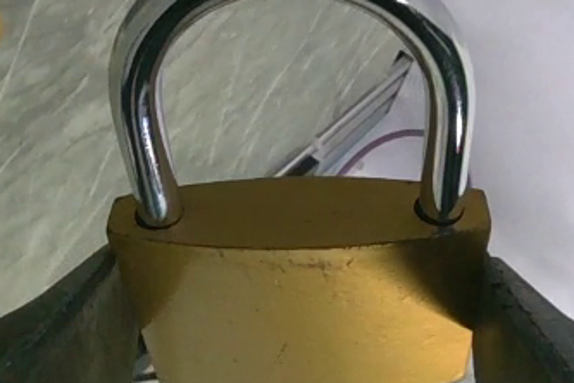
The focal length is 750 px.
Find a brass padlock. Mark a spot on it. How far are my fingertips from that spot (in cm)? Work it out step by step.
Where the fingertips would meet: at (314, 266), depth ≈ 14.9 cm
Brass padlock: at (302, 278), depth ≈ 11.9 cm
Forward = object depth - fingertip depth = 11.9 - 14.9 = -3.0 cm
Right of the fingertips ≈ -0.1 cm
Down from the fingertips ≈ -0.2 cm
Distance = √(forward² + right² + down²) = √((-3.0)² + (-0.1)² + (-0.2)²) = 3.0 cm
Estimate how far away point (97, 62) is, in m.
0.252
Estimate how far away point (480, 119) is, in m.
0.738
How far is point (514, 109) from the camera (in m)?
0.715
